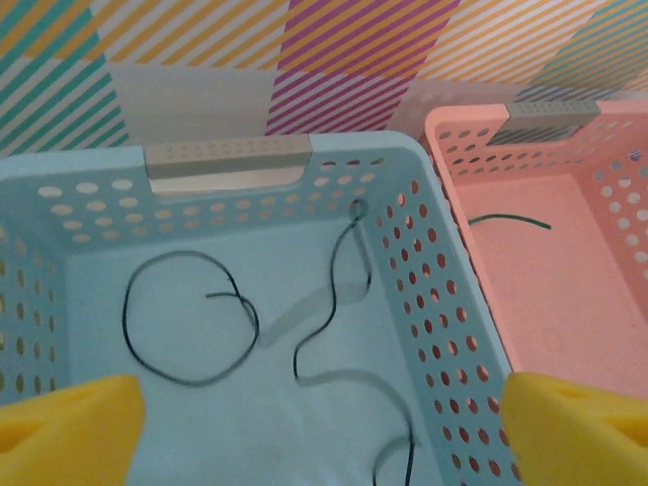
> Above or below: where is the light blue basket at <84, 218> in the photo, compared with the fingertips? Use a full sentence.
In the photo, the light blue basket at <84, 218> is above the fingertips.
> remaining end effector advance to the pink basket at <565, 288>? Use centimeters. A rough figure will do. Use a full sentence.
Counting only the direction the gripper points, the pink basket at <565, 288> is ahead of the jaw tips by 19 cm.
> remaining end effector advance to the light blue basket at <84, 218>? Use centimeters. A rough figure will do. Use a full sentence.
Counting only the direction the gripper points, the light blue basket at <84, 218> is ahead of the jaw tips by 12 cm.
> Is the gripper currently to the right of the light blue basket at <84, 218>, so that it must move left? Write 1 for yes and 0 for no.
1
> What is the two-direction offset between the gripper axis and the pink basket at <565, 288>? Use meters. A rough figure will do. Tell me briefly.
Shift 0.19 m right and 0.09 m down.
